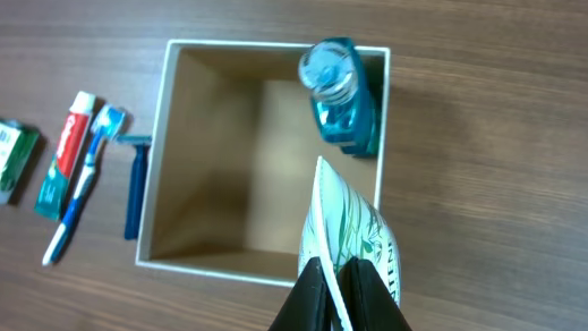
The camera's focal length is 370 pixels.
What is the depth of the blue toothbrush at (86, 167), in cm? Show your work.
True size ≈ 18.4 cm
Opposite edges: (42, 263), (115, 108)
Apparent size = √((115 - 42)² + (263 - 108)²) = 171 px
Distance from the camera = focal length × true size / apparent size = 370 × 18.4 / 171 = 39.8 cm
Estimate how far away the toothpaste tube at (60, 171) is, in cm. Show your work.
True size ≈ 14.4 cm
Opposite edges: (46, 216), (87, 93)
Apparent size = √((87 - 46)² + (216 - 93)²) = 130 px
Distance from the camera = focal length × true size / apparent size = 370 × 14.4 / 130 = 41.0 cm
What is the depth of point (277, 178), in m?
0.39
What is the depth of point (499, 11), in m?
0.38
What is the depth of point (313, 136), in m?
0.39
